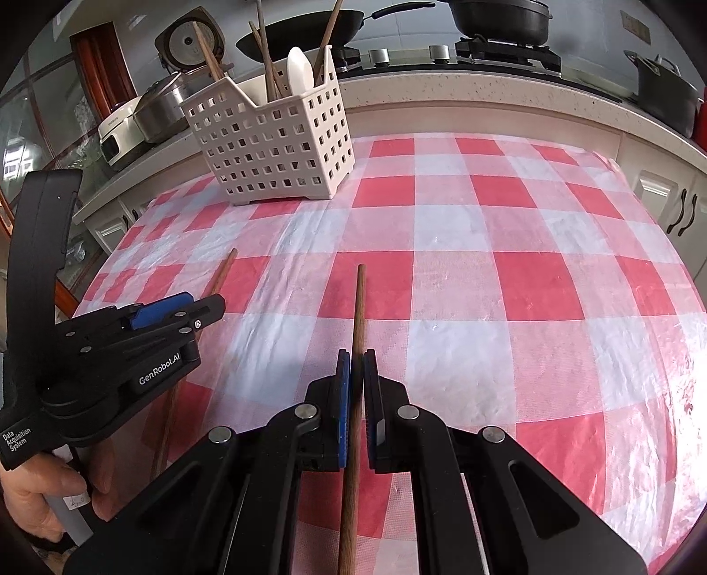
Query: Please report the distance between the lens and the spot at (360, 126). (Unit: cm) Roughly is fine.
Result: 34
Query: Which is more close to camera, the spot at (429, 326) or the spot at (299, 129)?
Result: spot at (429, 326)
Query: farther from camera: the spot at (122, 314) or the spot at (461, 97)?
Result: spot at (461, 97)
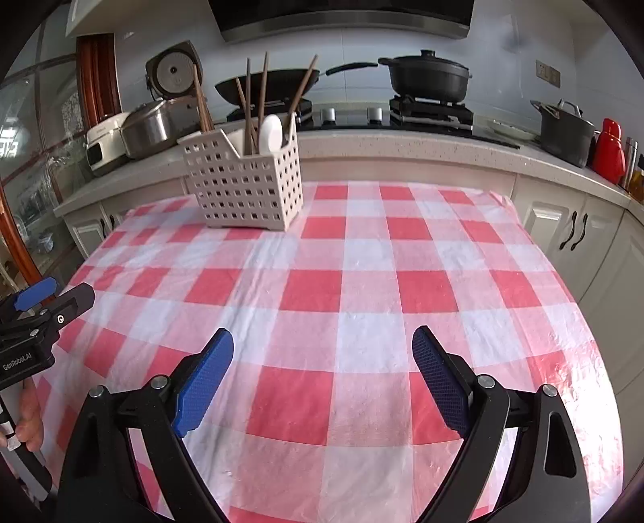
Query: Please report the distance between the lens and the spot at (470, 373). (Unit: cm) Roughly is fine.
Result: 8
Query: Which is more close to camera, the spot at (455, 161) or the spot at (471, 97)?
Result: spot at (455, 161)
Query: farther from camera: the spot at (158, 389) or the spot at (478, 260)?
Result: spot at (478, 260)
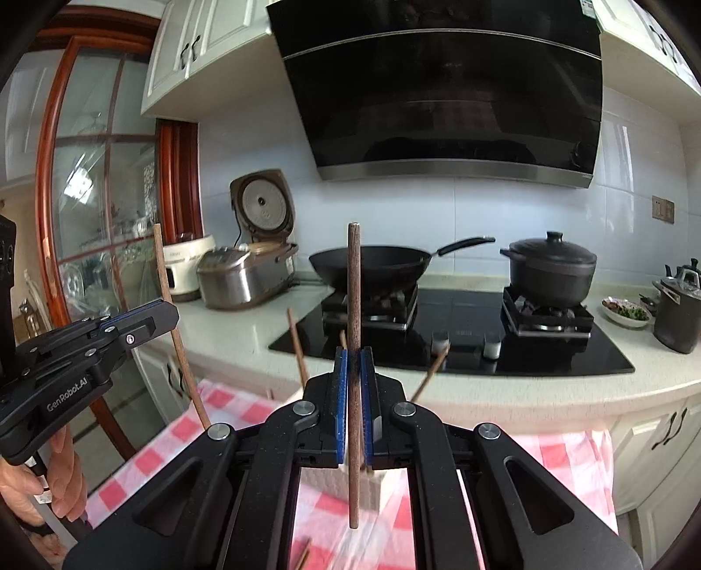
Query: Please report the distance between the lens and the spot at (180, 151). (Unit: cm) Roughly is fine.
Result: 106
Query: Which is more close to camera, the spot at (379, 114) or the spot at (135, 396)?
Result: spot at (379, 114)
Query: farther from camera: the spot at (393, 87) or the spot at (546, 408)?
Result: spot at (393, 87)
